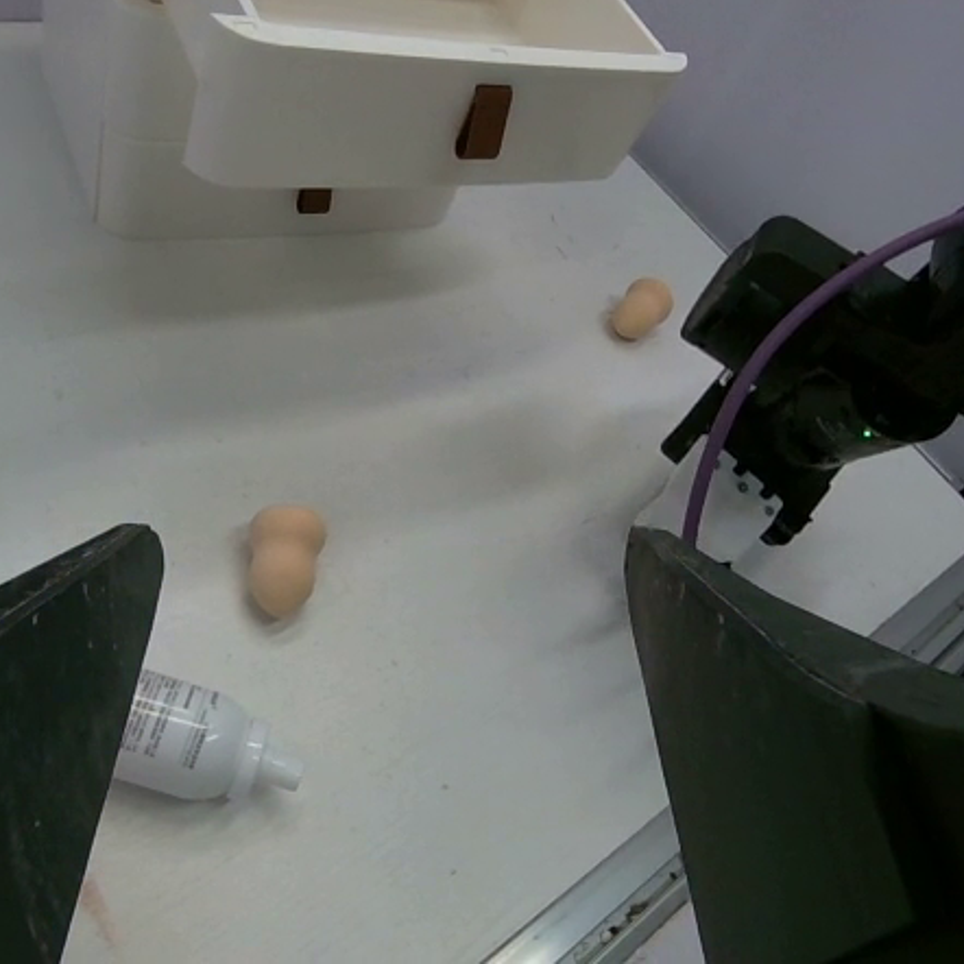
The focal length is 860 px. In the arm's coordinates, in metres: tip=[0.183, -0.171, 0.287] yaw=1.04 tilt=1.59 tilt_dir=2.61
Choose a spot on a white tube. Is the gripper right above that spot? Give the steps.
White tube: at (190, 744)
Going straight down, the gripper lands at: (172, 898)
Offset right in the picture ≈ -0.007 m (measured in the arm's xy plane; from this camera angle, the point appears right of the landing spot)
Offset up in the picture ≈ 0.047 m
Picture right, in the arm's axes = (cos(yaw), sin(yaw)) = (cos(1.04), sin(1.04)) = (0.506, 0.862)
Picture up, in the arm's axes = (-sin(yaw), cos(yaw)) = (-0.862, 0.506)
Move = offset right * picture right + offset up * picture up = -0.007 * (0.506, 0.862) + 0.047 * (-0.862, 0.506) = (-0.044, 0.018) m
Target = tip + move = (0.183, -0.171) + (-0.044, 0.018) = (0.139, -0.153) m
Distance to move = sqrt((-0.044)^2 + 0.018^2) = 0.048 m
Lined up (within 0.02 m)? 0.048 >= 0.02, so no
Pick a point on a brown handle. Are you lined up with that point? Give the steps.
Brown handle: at (483, 134)
Going straight down, the gripper lands at: (172, 898)
Offset right in the picture ≈ 0.065 m
Offset up in the picture ≈ 0.302 m
Picture right, in the arm's axes = (cos(yaw), sin(yaw)) = (cos(1.04), sin(1.04)) = (0.506, 0.862)
Picture up, in the arm's axes = (-sin(yaw), cos(yaw)) = (-0.862, 0.506)
Move = offset right * picture right + offset up * picture up = 0.065 * (0.506, 0.862) + 0.302 * (-0.862, 0.506) = (-0.227, 0.209) m
Target = tip + move = (0.183, -0.171) + (-0.227, 0.209) = (-0.044, 0.038) m
Distance to move = sqrt((-0.227)^2 + 0.209^2) = 0.309 m
Lined up (within 0.02 m)? 0.309 >= 0.02, so no
